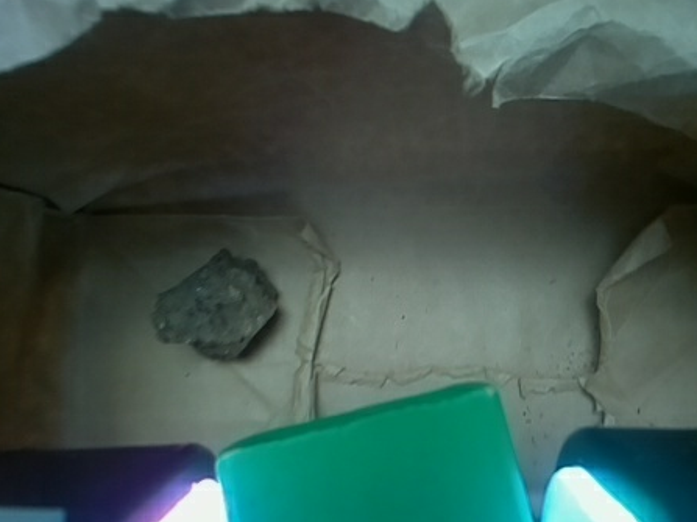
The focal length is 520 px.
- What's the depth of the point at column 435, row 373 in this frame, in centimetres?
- about 17.8 cm
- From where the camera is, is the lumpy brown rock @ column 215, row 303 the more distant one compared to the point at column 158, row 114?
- yes
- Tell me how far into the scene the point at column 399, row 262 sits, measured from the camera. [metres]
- about 0.186 m
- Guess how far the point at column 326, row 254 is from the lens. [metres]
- about 0.188 m
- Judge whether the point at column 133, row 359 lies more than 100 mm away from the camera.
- yes
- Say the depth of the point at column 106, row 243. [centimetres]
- about 19.2 cm
